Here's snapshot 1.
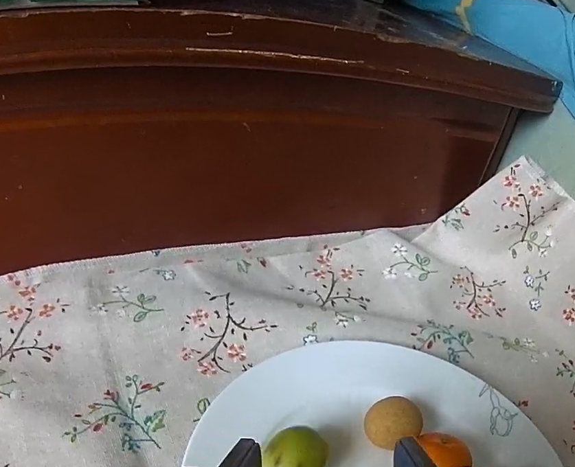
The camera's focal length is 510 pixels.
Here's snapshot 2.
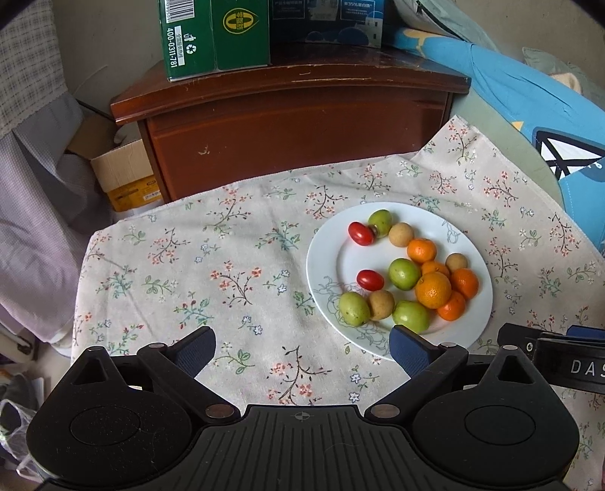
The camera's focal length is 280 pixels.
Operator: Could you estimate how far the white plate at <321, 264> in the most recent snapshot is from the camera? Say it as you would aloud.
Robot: twenty-eight centimetres
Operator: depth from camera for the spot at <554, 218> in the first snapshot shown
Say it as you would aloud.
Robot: thirty-six centimetres
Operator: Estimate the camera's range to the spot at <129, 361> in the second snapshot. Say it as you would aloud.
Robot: nine centimetres
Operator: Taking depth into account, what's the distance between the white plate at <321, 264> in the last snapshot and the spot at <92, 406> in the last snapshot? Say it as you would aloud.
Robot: twenty-five centimetres
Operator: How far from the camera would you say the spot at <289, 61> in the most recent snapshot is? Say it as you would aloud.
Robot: twenty-eight centimetres
